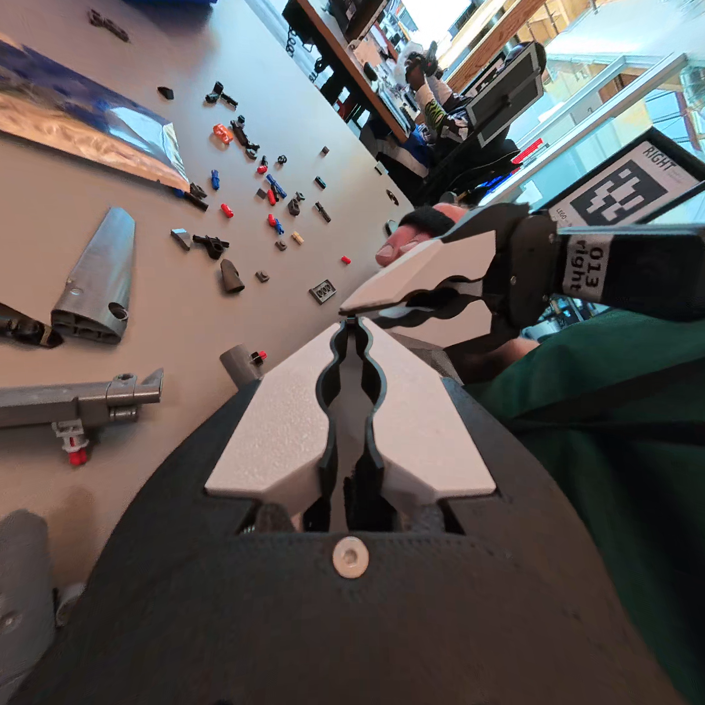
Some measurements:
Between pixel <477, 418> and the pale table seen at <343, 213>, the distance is 0.35 metres.
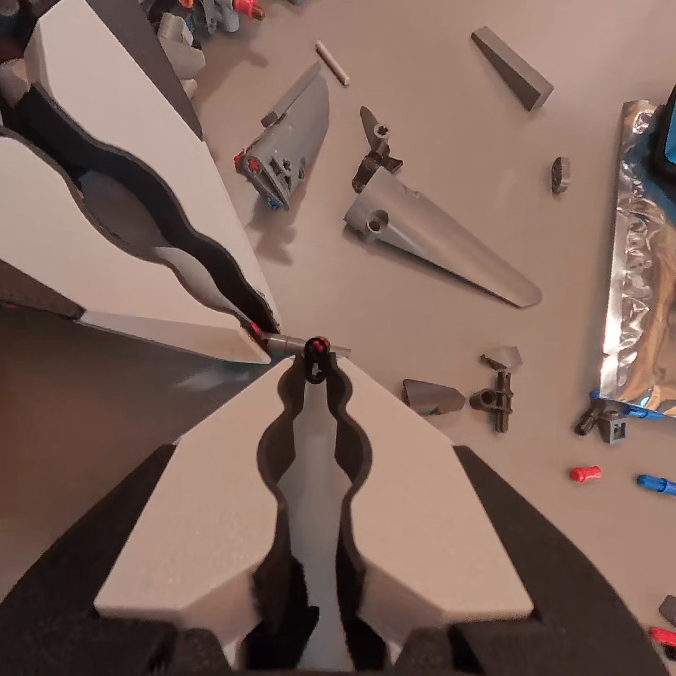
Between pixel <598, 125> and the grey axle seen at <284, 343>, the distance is 0.19 metres.
